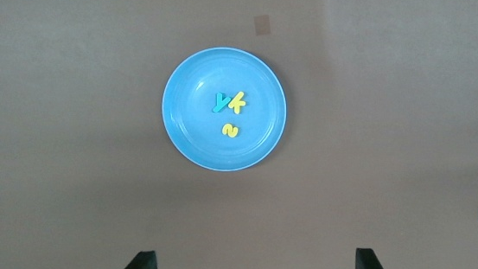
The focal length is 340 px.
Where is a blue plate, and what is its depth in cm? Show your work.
Location: (258, 135)
Opposite edges: (162, 108), (286, 108)
Span in the image = 286 − 162 = 124 px
Physical span ≈ 19.8 cm
Depth = focal length × physical span ÷ span in the image = 340 × 19.8 ÷ 124 = 54.3 cm
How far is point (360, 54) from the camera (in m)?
0.54
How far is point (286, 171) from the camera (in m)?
0.57
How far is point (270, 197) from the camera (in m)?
0.58
